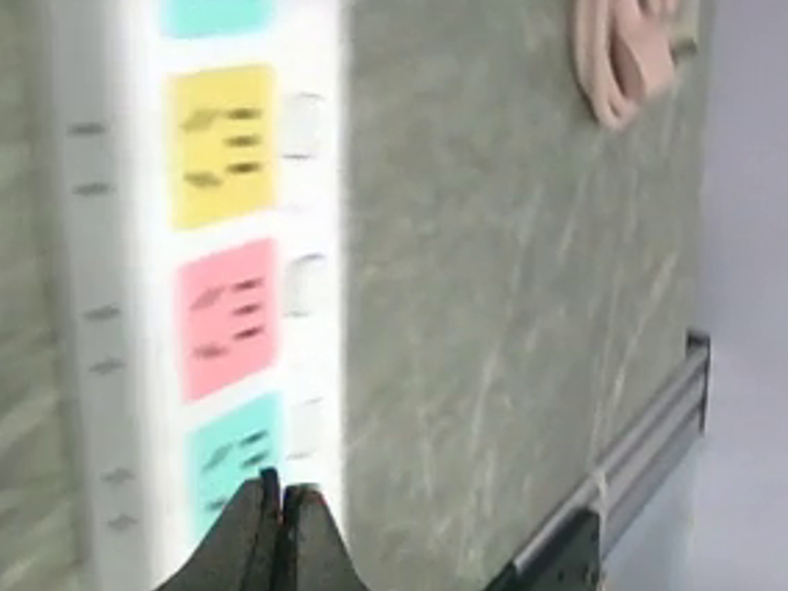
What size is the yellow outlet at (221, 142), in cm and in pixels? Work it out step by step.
Actual size ~ 3.4 cm
Edges: (221, 70), (221, 220)
Size in pixels = 220 - 70 = 150 px
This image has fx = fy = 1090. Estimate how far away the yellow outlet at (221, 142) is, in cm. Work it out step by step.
Distance = focal length * actual size / size in pixels = 1090 * 3.4 / 150 = 24.7 cm
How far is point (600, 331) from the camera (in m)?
0.560
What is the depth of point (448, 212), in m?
0.402
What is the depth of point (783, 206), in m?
0.647
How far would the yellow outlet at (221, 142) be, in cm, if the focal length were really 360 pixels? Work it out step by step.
Distance = focal length * actual size / size in pixels = 360 * 3.4 / 150 = 8.2 cm
